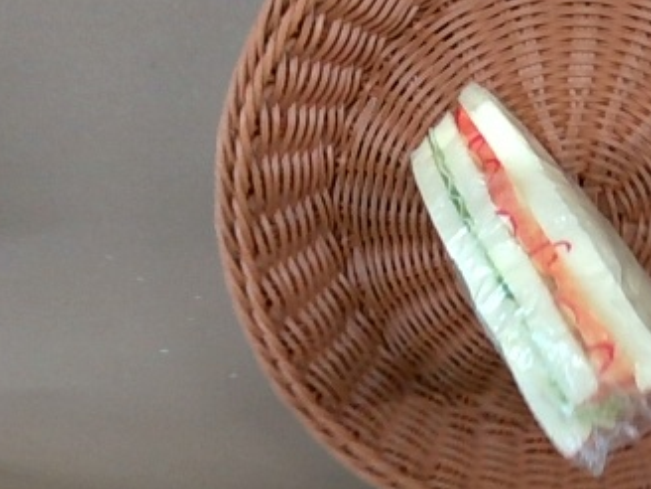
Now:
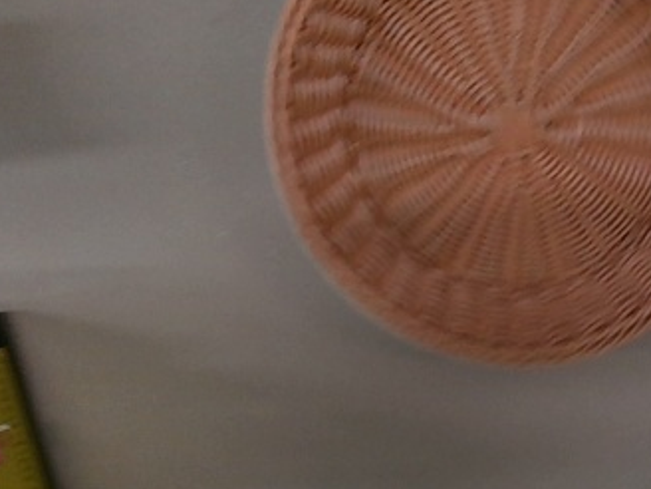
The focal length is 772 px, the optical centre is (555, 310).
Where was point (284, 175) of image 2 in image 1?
[244, 289]
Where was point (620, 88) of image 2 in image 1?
out of view
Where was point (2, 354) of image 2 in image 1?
out of view
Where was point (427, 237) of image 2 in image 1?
[445, 364]
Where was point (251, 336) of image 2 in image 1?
[206, 483]
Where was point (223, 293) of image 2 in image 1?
[168, 427]
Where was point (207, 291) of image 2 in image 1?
[146, 425]
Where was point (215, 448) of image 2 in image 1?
out of view
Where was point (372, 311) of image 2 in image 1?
[367, 475]
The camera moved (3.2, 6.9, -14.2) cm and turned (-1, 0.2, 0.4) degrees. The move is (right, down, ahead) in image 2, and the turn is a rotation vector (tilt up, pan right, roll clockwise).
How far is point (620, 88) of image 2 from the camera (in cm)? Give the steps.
In image 1: out of view, so can't triangulate
Estimated depth: about 48.1 cm
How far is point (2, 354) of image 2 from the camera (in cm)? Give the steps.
In image 1: out of view, so can't triangulate
Estimated depth: about 54.3 cm
